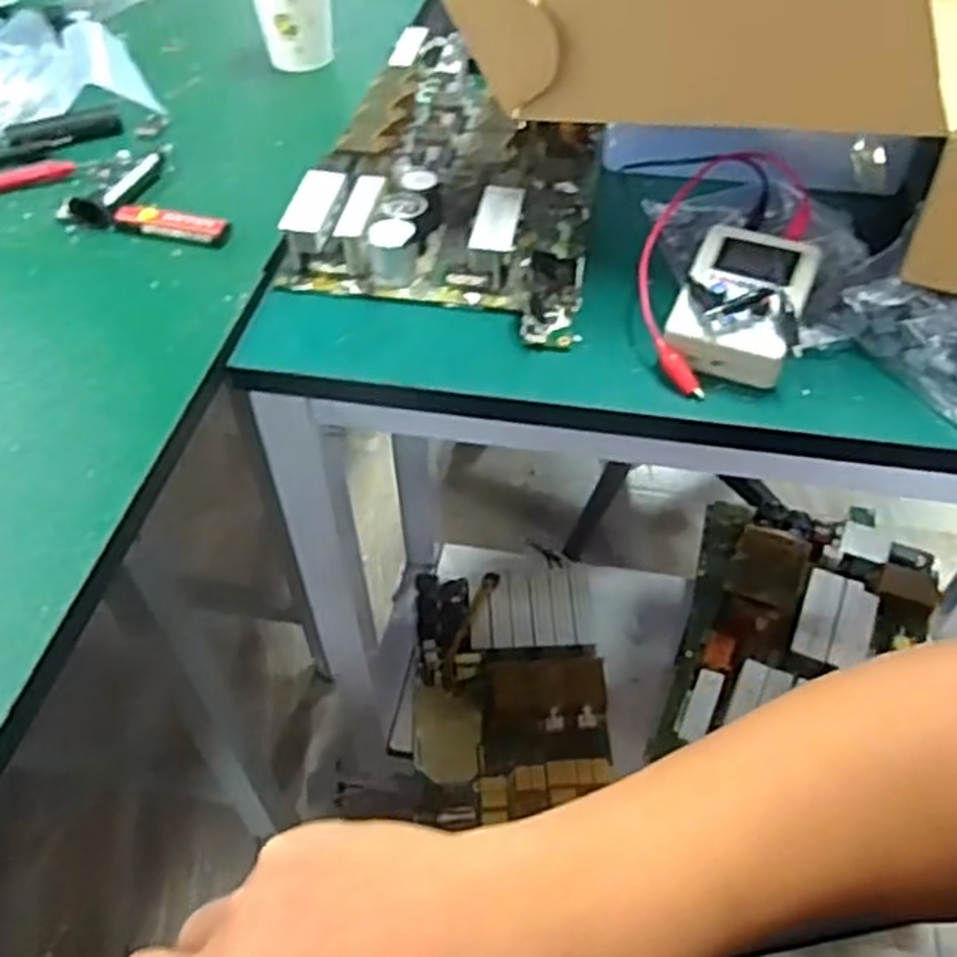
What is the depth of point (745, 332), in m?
0.497
